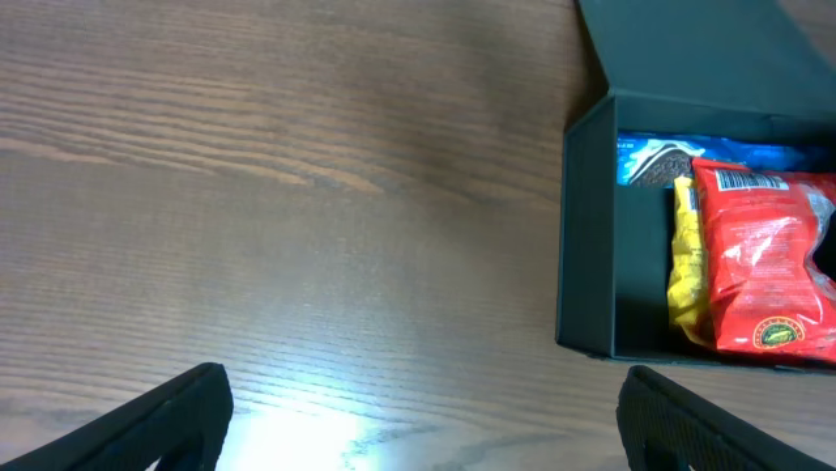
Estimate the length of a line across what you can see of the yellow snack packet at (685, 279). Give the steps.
True size ≈ 12.4 cm
Edges: (674, 180), (693, 340)
Apparent size = √((693 - 674)² + (340 - 180)²) = 161 px
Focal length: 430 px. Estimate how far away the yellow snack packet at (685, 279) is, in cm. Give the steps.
Depth = focal length × true size / apparent size = 430 × 12.4 / 161 = 33.1 cm
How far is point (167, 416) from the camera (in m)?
0.07
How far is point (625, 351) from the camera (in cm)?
34.9
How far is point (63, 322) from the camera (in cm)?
32.2
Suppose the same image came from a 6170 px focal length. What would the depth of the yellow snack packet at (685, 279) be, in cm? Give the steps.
Depth = focal length × true size / apparent size = 6170 × 12.4 / 161 = 475.2 cm
